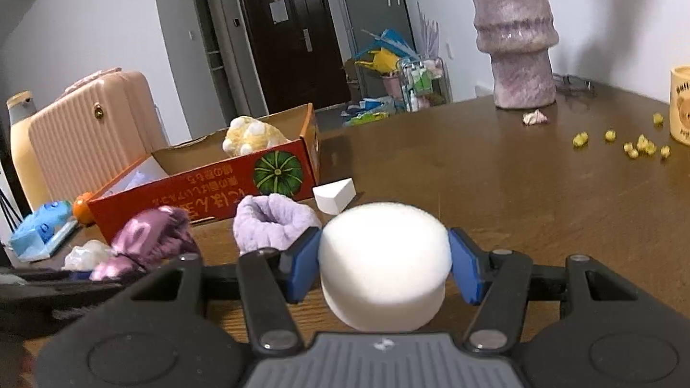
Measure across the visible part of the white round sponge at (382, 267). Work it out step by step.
Actual span ≈ 4.8 cm
Endpoints: (320, 267), (451, 267)
Apparent span = 451 - 320 = 131 px
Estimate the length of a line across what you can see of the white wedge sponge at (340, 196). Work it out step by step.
Actual span ≈ 4.3 cm
Endpoints: (316, 203), (355, 193)
Apparent span = sqrt((355 - 316)^2 + (203 - 193)^2) = 40 px
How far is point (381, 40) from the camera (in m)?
2.543
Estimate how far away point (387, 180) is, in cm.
39.5
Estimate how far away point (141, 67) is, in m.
2.355
